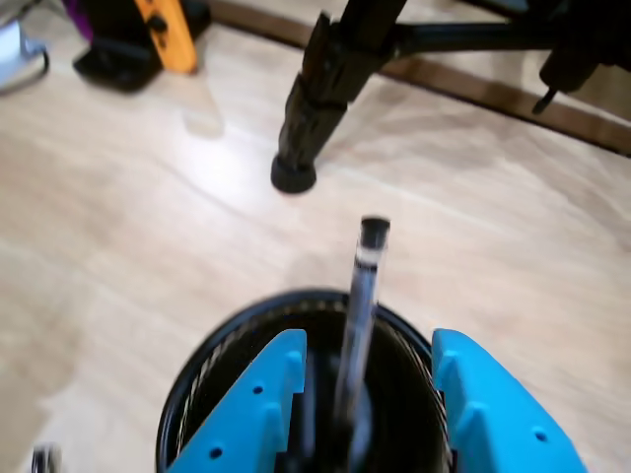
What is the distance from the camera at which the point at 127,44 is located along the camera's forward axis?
0.400 metres

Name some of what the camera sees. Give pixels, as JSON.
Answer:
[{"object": "black cap", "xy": [374, 234]}]
